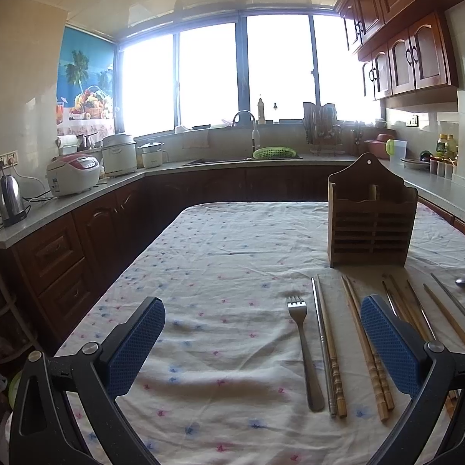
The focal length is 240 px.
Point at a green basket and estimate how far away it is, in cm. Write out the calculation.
Pixel: (271, 152)
Edge pixels: (252, 154), (295, 152)
Span in pixels = √((295 − 252)² + (154 − 152)²) = 43 px
Actual span ≈ 29.0 cm
Distance from the camera = focal length × actual span / span in pixels = 240 × 29.0 / 43 = 161.9 cm
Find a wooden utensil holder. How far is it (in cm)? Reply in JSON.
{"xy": [371, 206], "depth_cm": 34.0}
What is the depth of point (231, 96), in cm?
191.9
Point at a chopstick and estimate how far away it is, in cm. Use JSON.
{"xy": [341, 410], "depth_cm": 15.3}
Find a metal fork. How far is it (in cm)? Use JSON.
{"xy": [297, 308], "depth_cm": 28.1}
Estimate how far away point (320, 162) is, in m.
1.393
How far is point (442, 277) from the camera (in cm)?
31.8
